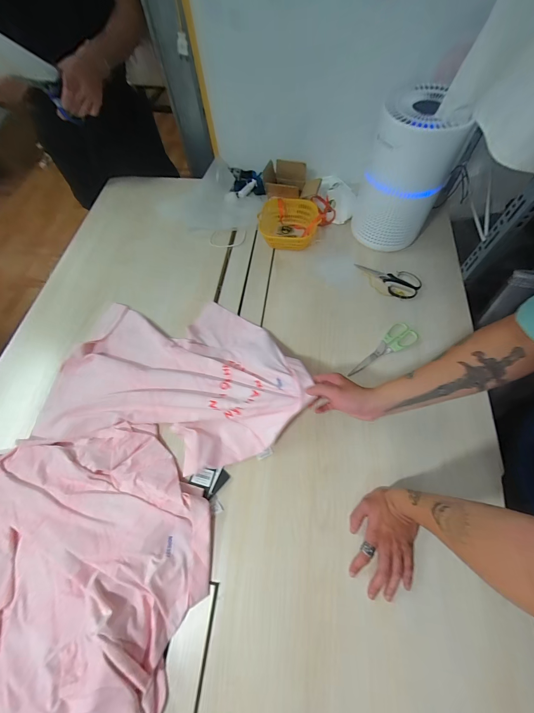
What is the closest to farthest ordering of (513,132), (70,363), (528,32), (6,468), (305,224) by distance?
1. (528,32)
2. (513,132)
3. (6,468)
4. (70,363)
5. (305,224)

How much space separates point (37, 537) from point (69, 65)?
1.02m

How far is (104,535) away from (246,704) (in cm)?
35.5

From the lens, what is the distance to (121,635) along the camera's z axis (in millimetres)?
428

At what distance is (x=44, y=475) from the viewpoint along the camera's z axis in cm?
54.9

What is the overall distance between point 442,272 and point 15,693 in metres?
1.36

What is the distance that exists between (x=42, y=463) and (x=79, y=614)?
0.910 feet

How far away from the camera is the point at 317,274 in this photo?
81.0 centimetres

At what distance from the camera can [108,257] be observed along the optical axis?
2.840 feet

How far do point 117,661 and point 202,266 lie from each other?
0.88 metres

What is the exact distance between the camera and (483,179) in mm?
833

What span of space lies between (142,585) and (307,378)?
1.480 ft

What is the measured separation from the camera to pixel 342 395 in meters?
0.47

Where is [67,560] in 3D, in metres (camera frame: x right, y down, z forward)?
(-0.345, 0.352, 0.474)

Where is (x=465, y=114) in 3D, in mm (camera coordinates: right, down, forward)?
(373, -454, 516)

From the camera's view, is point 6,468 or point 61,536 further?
point 6,468

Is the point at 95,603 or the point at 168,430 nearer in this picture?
the point at 95,603

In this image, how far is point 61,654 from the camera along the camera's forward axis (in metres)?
0.42

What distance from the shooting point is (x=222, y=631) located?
463 mm

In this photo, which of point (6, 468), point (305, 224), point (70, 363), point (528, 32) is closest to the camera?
point (528, 32)

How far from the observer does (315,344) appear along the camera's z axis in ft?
2.25

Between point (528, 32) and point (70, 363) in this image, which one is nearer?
point (528, 32)

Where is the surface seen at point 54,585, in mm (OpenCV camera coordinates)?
(-356, 383, 459)
